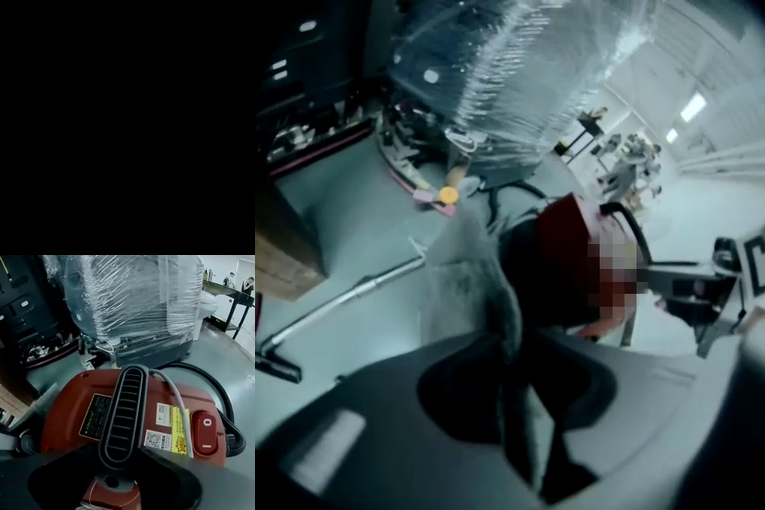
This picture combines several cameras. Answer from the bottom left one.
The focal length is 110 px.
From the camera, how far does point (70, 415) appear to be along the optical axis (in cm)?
12.7

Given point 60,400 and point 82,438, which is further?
point 60,400

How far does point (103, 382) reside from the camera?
0.158 meters

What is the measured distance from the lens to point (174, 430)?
12.0 centimetres

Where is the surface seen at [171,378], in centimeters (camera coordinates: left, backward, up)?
(-28.5, -71.9, 2.8)

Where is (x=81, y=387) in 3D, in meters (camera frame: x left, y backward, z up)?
(0.066, -0.153, -0.007)

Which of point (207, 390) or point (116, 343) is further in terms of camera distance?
point (207, 390)

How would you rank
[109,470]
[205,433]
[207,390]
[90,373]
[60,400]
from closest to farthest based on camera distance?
[109,470], [205,433], [60,400], [90,373], [207,390]

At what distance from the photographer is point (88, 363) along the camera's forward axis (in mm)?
695

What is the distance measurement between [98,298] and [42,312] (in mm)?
623

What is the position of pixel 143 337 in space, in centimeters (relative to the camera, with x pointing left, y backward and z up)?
(-7.4, -51.7, 20.9)

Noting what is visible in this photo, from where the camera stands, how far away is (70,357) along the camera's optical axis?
90.1 centimetres

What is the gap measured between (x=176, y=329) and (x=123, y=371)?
0.569 meters

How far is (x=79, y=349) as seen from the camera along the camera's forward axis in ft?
2.481

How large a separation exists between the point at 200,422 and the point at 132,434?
91mm

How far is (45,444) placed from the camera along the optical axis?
10.7 centimetres

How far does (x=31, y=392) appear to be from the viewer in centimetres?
50.3

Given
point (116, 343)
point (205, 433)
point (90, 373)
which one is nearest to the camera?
point (205, 433)

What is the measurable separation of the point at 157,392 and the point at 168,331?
0.504m

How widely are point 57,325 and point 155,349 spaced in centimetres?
76.8

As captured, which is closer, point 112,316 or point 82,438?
point 82,438

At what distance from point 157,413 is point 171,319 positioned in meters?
0.526

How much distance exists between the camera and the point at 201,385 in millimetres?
686
